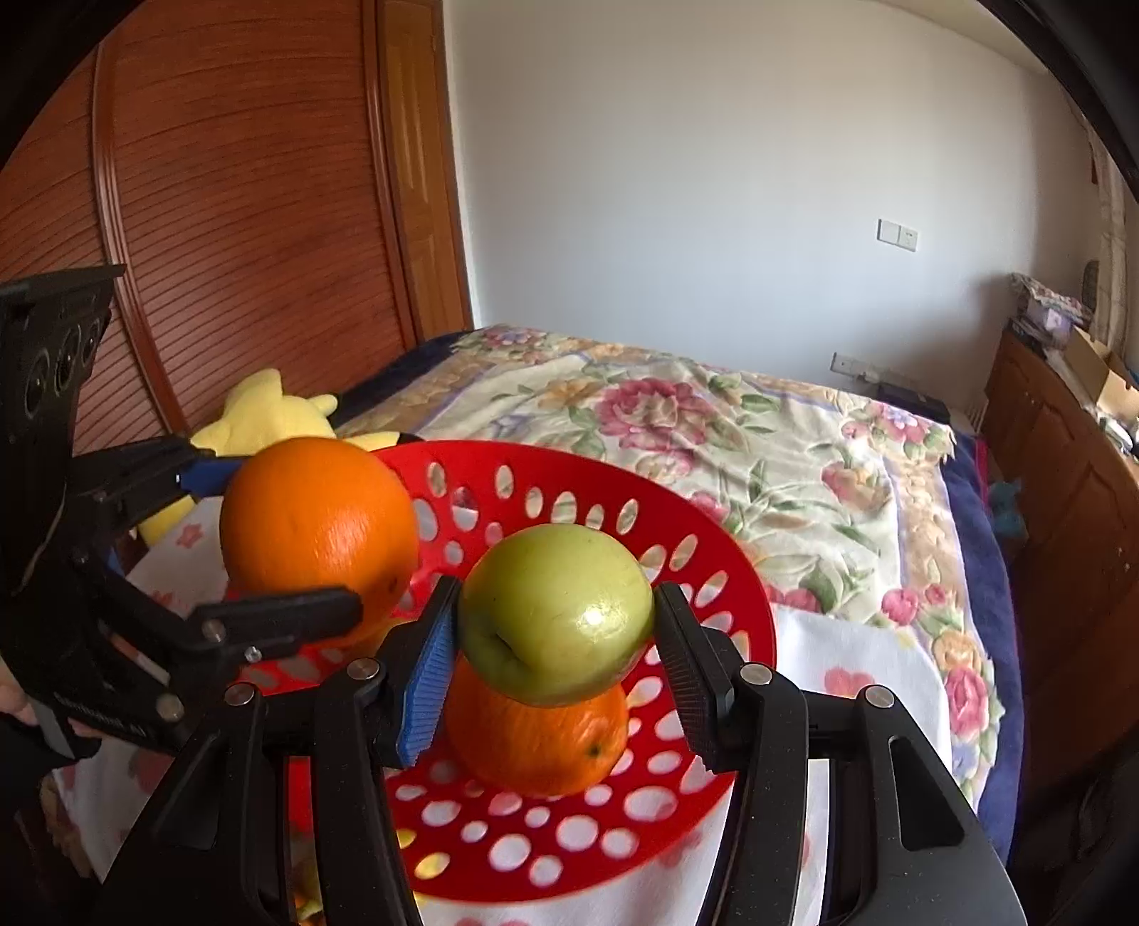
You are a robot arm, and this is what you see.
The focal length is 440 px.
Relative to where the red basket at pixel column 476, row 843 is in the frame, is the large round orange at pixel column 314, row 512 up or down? up
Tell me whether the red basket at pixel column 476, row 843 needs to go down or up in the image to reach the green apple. up
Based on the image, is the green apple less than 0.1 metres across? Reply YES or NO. YES
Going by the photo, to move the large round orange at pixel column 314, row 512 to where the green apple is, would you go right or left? right
